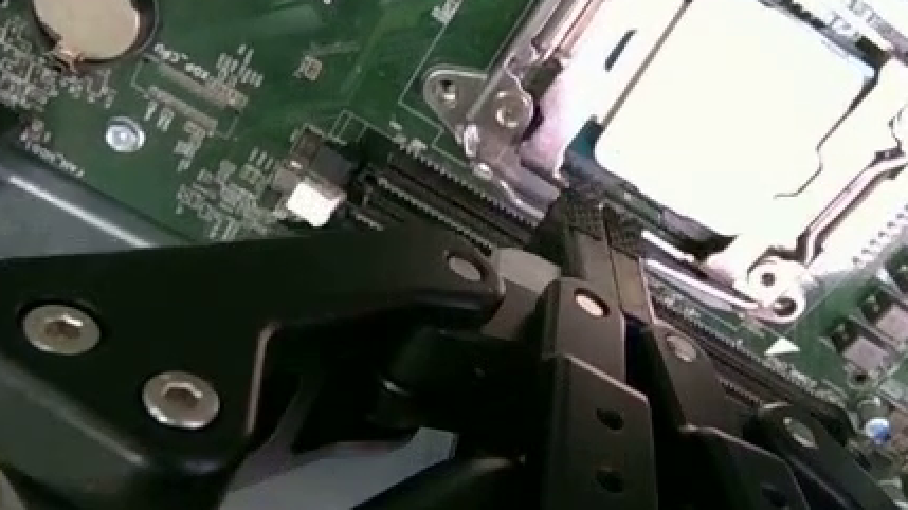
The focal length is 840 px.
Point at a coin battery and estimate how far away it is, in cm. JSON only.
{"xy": [92, 1], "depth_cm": 15.7}
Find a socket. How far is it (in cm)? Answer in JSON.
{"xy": [517, 62], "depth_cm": 16.4}
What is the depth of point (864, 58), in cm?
16.3
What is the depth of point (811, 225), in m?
0.18
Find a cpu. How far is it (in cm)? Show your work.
Location: (743, 85)
Edges: (669, 205), (793, 19)
Span in the image = √((793 − 669)² + (205 − 19)²) = 224 px
Real span ≈ 4.3 cm
Distance from the camera = focal length × real span ÷ span in the image = 840 × 4.3 ÷ 224 = 16.1 cm
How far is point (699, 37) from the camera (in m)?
0.16
